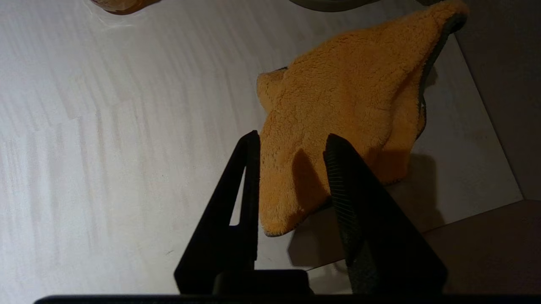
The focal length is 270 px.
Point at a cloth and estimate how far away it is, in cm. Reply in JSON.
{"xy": [342, 109], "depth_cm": 19.9}
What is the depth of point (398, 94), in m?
0.180
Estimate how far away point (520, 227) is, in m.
0.234
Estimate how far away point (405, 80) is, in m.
0.168
